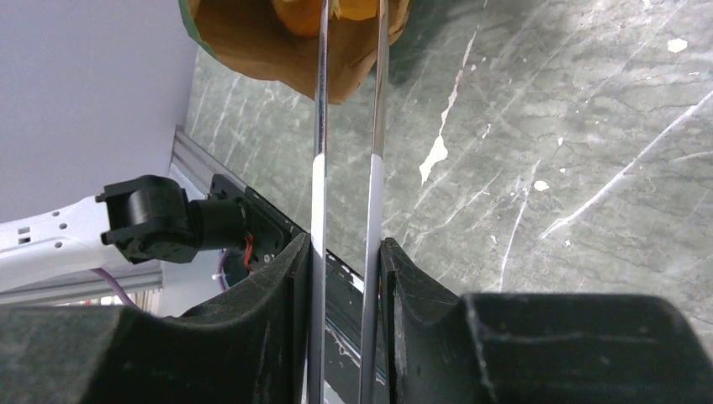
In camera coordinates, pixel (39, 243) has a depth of 33.1 centimetres.
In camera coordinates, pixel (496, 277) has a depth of 24.6 centimetres.
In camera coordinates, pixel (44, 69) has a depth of 50.1 centimetres.
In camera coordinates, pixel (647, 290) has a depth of 18.9 centimetres.
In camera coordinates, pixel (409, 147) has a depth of 29.8 centimetres.
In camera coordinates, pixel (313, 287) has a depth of 13.1 centimetres.
